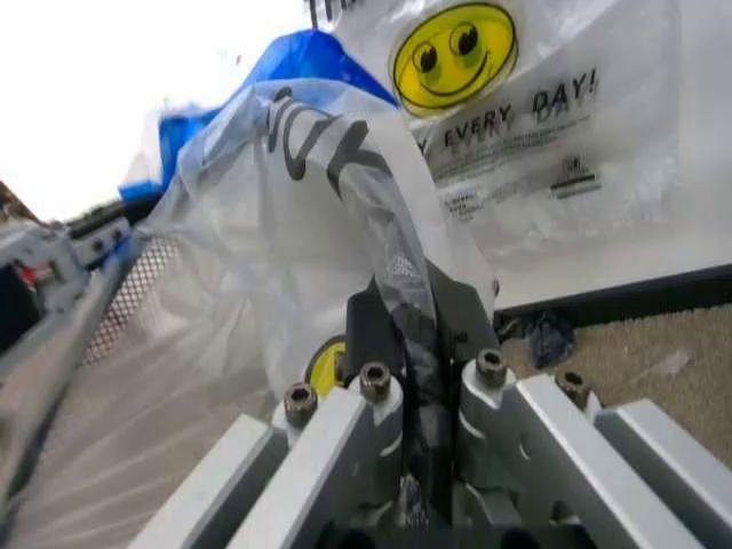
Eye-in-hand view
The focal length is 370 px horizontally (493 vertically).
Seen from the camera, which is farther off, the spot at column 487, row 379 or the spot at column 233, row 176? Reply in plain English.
Of the spot at column 487, row 379 and the spot at column 233, row 176, the one sitting further away is the spot at column 233, row 176.

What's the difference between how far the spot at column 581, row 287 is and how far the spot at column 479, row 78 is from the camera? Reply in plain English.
The depth of the spot at column 581, row 287 minus the depth of the spot at column 479, row 78 comes out to 0.191m.

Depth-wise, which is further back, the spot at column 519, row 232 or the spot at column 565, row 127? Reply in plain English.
For the spot at column 519, row 232 versus the spot at column 565, row 127, the deeper object is the spot at column 519, row 232.

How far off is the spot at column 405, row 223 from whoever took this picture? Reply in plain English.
The range from the camera to the spot at column 405, row 223 is 0.107m.

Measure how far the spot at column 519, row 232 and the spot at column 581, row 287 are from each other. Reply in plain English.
Straight-line distance, the spot at column 519, row 232 to the spot at column 581, row 287: 0.190m.

